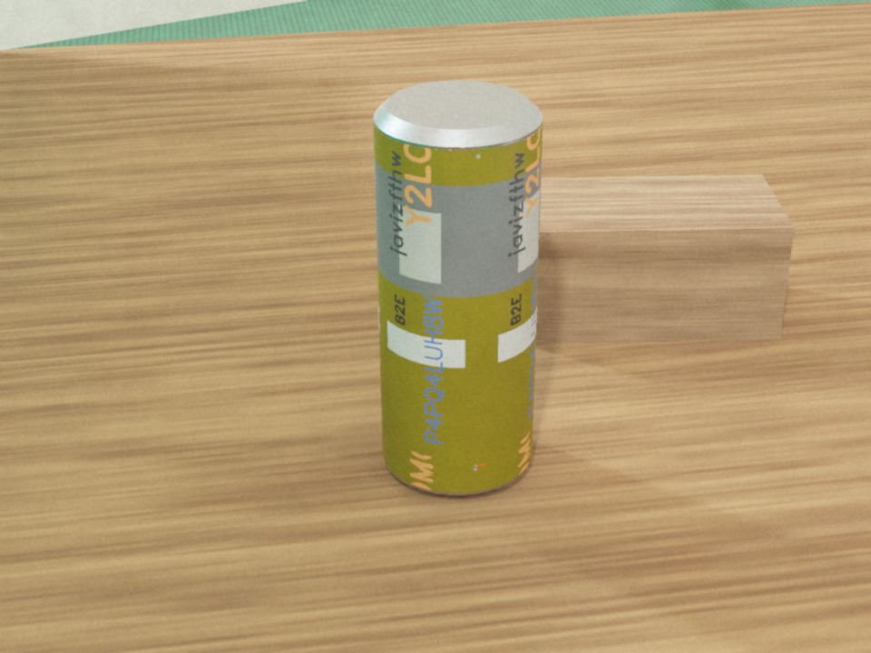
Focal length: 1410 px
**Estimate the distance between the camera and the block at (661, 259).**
22.0 inches

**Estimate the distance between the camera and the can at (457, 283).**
17.3 inches

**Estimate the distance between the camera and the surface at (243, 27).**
119.1 inches

